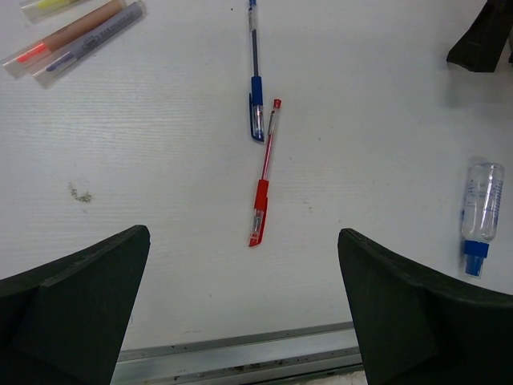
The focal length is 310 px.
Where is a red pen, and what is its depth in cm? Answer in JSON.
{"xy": [260, 200], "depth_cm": 30.5}
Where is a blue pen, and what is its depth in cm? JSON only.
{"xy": [257, 95], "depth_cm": 30.7}
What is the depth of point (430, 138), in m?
0.359
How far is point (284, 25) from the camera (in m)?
0.325
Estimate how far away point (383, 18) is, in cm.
35.3
